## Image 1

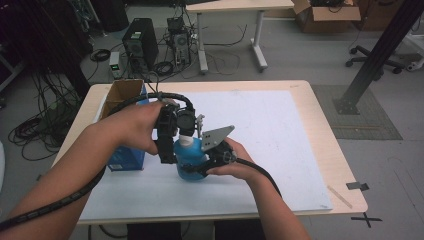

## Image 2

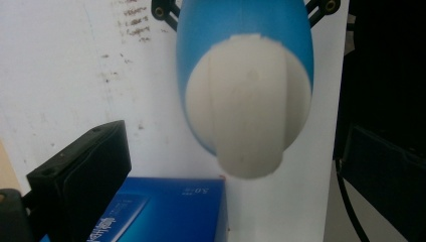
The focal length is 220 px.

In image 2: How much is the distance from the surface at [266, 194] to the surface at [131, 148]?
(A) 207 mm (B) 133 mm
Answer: A
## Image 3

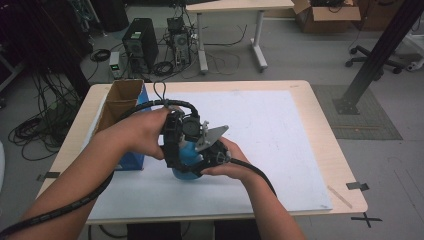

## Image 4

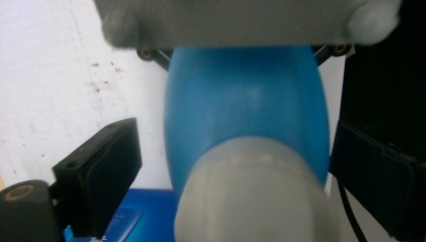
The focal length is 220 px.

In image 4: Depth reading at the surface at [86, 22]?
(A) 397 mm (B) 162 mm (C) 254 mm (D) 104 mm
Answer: C
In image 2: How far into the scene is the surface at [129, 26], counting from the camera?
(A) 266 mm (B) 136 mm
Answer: A
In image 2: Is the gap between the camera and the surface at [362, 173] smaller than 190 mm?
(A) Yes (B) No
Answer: A
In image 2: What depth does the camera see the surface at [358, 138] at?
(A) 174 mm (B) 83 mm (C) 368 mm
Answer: B
